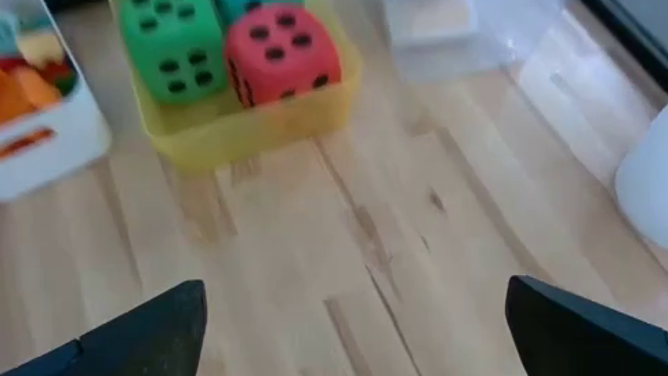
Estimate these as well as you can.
**Question:** When laying out callouts, which side of the red block located at (282, 57), right or left, is nearer the gripper?
**Answer:** right

**Question:** If the camera rolled a half turn around its lens axis, which side of the image would the yellow tray located at (209, 133) be on, right or left?
**Answer:** right

